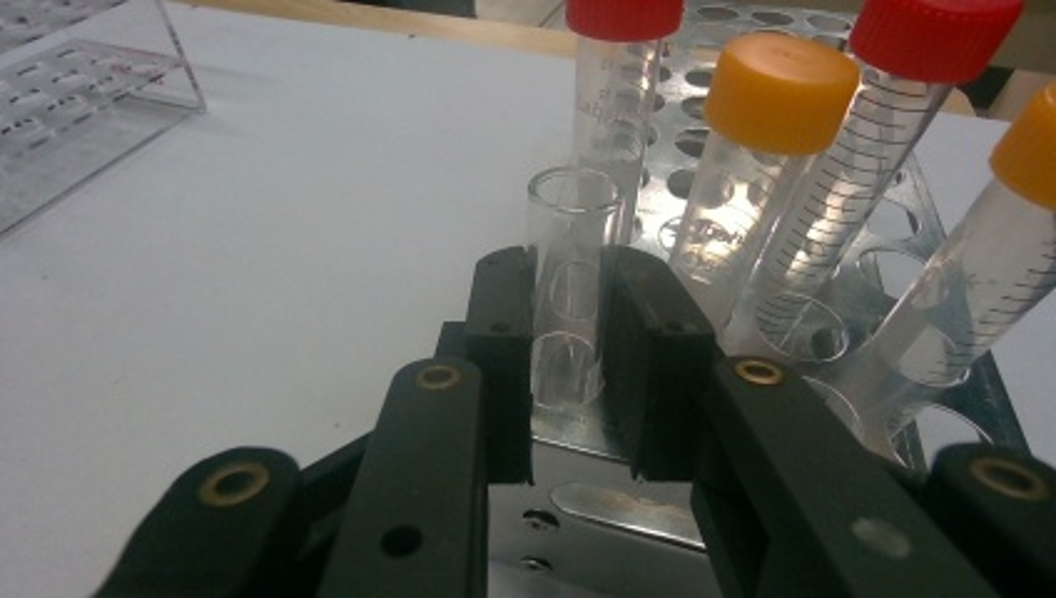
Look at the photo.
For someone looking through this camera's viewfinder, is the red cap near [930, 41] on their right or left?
right
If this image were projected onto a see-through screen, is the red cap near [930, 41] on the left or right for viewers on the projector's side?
right
